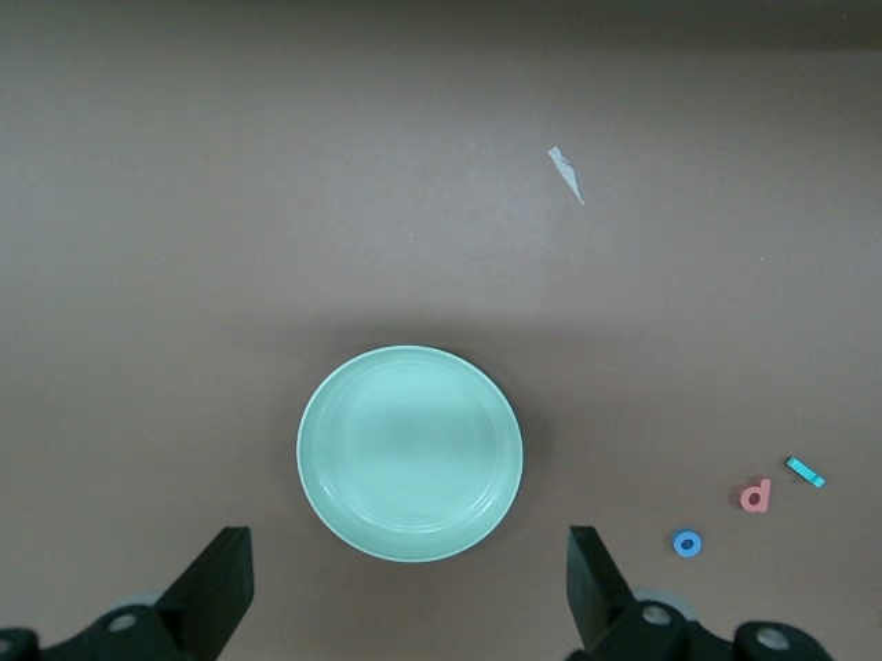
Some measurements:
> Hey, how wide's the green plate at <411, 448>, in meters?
0.197 m
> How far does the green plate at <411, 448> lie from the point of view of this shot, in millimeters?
487 mm
